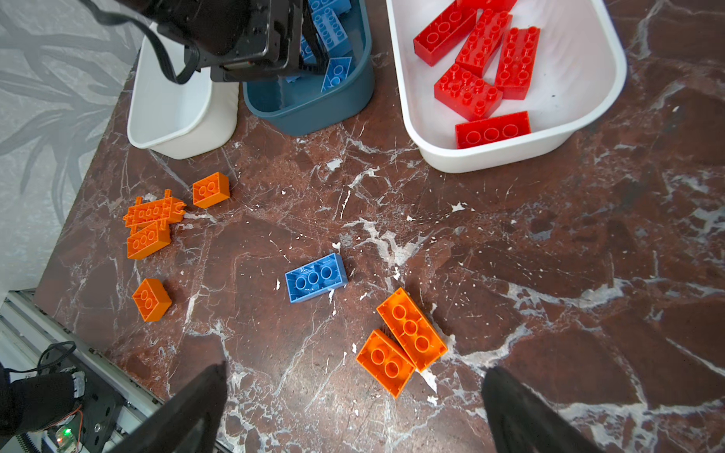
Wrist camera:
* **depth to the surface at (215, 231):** 36.8 cm
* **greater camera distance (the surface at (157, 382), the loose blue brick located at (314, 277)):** the surface at (157, 382)
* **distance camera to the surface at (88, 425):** 34.6 cm
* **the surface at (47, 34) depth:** 48.1 cm
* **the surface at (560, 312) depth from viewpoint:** 23.3 cm
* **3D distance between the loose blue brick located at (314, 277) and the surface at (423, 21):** 32.7 cm
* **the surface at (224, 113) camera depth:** 37.0 cm
